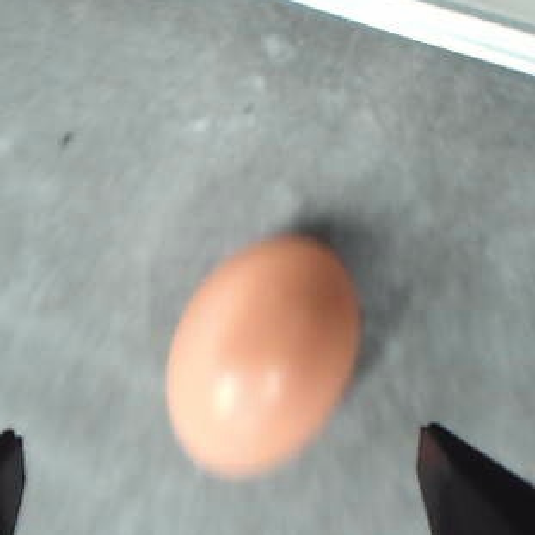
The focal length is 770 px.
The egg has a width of 4.3 centimeters.
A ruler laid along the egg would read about 6.1 centimeters.
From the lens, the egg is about 17.9 centimeters away.
